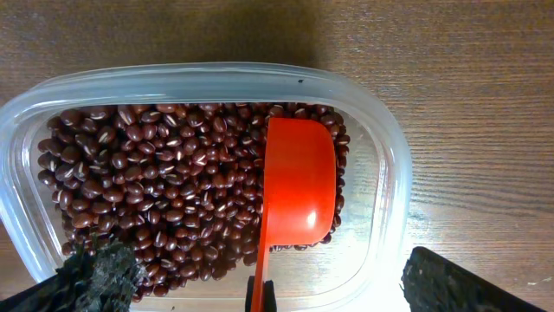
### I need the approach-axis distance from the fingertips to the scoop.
28 mm.

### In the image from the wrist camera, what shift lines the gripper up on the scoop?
Right: 10 mm; up: 19 mm.

